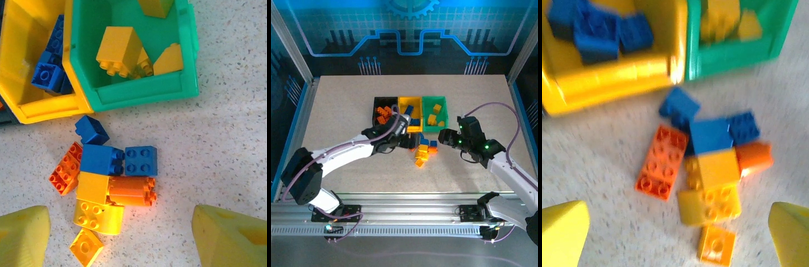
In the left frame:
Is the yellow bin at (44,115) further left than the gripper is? Yes.
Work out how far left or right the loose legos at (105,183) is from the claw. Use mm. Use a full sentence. The off-center distance of the loose legos at (105,183) from the gripper centerline is 15 mm to the left.
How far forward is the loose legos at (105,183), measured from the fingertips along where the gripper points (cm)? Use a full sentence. In the gripper's forward direction, the gap from the tips to the loose legos at (105,183) measures 12.0 cm.
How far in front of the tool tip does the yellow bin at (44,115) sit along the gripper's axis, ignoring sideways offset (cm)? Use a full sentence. Counting only the direction the gripper points, the yellow bin at (44,115) is ahead of the jaw tips by 20.3 cm.
